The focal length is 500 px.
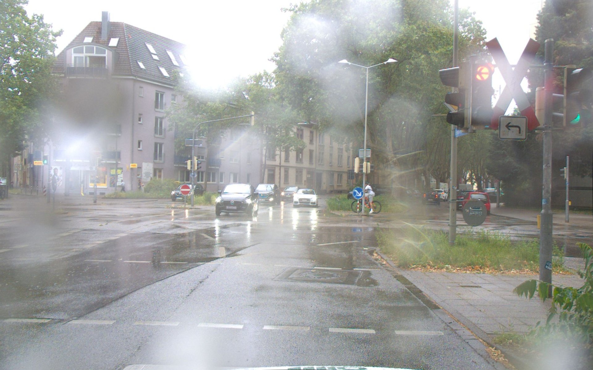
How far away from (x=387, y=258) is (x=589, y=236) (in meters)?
4.12

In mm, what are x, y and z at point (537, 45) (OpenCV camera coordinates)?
(3336, -1841, 7040)

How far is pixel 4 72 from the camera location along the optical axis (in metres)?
34.5

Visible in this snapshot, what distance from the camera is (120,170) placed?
5267 centimetres

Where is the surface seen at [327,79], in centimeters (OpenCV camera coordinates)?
(192, -708, 3606)

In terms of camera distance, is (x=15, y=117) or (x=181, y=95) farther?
(x=181, y=95)

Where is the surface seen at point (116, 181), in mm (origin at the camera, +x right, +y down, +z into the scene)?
(-16621, -35, 44953)

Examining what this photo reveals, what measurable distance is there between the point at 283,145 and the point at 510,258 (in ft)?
180

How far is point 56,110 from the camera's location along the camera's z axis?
37029 mm

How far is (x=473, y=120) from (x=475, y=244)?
192 inches

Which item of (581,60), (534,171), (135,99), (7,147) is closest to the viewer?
(581,60)

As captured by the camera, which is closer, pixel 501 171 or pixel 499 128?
pixel 499 128

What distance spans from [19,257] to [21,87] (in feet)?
104

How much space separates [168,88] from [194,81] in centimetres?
534

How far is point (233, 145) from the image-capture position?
67566 millimetres

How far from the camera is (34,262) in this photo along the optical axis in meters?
8.91

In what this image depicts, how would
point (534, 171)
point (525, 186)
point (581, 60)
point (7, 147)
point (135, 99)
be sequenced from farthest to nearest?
point (7, 147)
point (135, 99)
point (525, 186)
point (534, 171)
point (581, 60)

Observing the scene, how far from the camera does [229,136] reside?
219ft

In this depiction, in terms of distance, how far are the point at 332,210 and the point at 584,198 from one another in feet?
84.3

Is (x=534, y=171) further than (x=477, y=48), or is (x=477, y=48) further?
(x=534, y=171)

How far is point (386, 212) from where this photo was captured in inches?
1211

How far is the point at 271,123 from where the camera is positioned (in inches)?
2491

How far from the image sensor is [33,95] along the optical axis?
127 feet
